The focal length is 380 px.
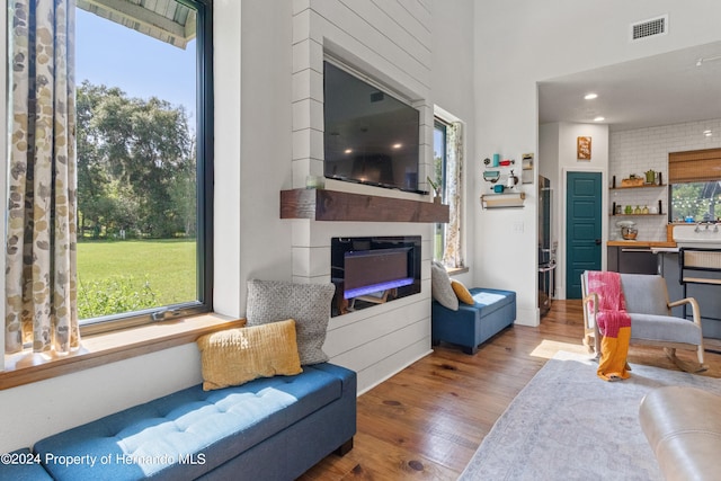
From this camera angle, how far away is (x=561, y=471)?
1.82m

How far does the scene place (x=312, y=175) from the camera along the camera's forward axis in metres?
2.37

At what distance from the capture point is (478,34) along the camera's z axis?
16.4 ft

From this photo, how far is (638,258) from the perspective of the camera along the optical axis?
6148 mm

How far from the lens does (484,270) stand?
16.3ft

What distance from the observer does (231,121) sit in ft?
7.02

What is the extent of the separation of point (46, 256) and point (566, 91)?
5532 mm

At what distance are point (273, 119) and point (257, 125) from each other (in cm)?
14

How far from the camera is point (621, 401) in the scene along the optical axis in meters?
2.55

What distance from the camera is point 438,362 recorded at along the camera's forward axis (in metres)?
3.34

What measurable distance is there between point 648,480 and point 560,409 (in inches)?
27.8

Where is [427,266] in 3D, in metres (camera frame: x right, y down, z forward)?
(0.62, 0.24, 3.52)

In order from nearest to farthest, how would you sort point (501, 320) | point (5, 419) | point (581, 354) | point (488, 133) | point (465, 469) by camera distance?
point (5, 419) < point (465, 469) < point (581, 354) < point (501, 320) < point (488, 133)

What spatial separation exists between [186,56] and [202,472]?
2113 mm

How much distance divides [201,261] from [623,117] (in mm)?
6683

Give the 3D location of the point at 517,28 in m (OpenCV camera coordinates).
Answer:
(1.93, -2.60, 4.71)

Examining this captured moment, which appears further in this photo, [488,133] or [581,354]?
[488,133]

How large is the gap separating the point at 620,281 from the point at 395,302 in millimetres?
2116

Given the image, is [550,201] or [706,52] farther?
[550,201]

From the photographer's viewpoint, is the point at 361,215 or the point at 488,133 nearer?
the point at 361,215

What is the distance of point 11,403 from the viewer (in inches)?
53.7

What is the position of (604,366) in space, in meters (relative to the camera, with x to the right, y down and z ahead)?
(1.88, 0.97, 2.96)

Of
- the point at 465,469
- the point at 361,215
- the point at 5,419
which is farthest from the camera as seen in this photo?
the point at 361,215
